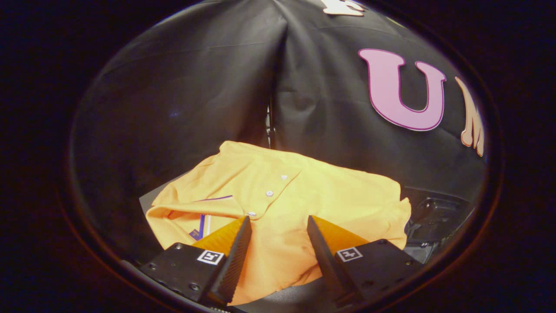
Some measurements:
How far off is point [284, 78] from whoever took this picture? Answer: 41.6cm.
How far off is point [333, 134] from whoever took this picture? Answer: 49.1cm.
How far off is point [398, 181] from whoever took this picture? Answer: 39.7cm.
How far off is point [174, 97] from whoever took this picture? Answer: 23.9cm.
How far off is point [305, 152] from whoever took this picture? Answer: 55.4cm.
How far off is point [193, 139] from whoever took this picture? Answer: 32.7cm.
